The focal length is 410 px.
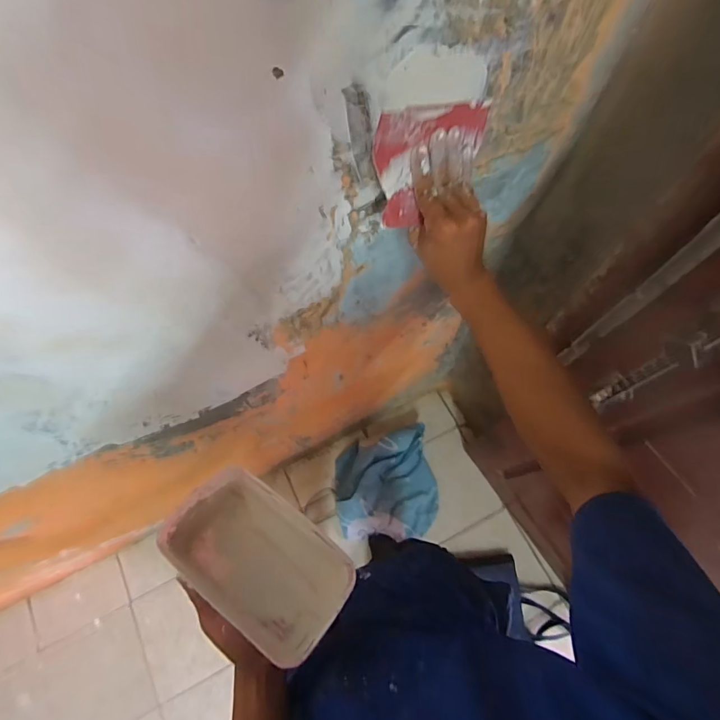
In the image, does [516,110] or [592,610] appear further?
[516,110]

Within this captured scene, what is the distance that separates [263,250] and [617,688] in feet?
1.421

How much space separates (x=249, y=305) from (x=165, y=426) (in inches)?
12.92

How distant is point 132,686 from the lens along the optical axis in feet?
4.014

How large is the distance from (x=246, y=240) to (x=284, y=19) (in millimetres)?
174

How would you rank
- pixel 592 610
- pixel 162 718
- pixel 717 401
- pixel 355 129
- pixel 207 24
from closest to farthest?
1. pixel 207 24
2. pixel 592 610
3. pixel 355 129
4. pixel 717 401
5. pixel 162 718

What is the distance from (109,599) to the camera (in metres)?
1.267

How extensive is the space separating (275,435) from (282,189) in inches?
32.59

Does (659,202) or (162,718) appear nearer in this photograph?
(659,202)

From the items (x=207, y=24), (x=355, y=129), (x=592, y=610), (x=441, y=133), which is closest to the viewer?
(x=207, y=24)

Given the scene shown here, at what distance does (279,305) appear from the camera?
1.692ft

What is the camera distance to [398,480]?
133.9 cm

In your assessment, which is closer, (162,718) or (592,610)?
(592,610)

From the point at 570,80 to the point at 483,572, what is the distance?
127.1cm

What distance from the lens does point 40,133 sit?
23.1 centimetres

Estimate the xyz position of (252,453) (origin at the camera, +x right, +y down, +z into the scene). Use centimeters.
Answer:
(-29.8, 25.9, 112.4)

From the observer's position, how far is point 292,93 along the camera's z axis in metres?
0.286

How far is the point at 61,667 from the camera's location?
1252 millimetres

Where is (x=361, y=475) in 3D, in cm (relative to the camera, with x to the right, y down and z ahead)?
(0.4, 36.9, 130.5)

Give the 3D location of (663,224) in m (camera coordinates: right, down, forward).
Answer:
(0.358, -0.160, 0.480)

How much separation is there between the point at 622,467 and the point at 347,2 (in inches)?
15.66

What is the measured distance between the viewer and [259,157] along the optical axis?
0.316m

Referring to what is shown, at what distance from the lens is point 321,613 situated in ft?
1.400
